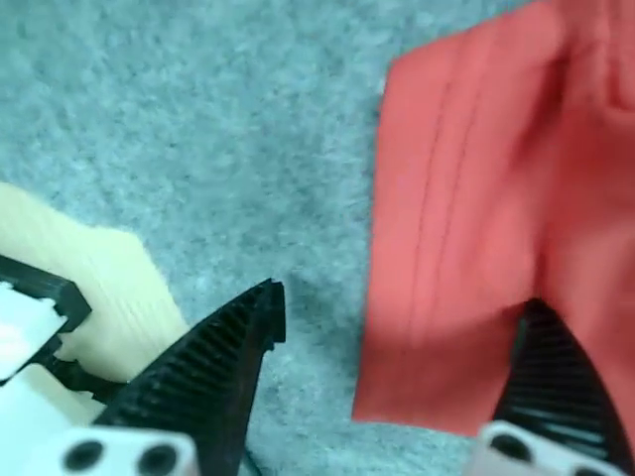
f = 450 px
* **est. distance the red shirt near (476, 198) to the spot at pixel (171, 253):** 8 cm
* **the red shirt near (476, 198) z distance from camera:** 10 cm
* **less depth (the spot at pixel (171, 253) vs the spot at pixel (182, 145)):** the spot at pixel (182, 145)
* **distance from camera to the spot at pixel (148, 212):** 11 cm
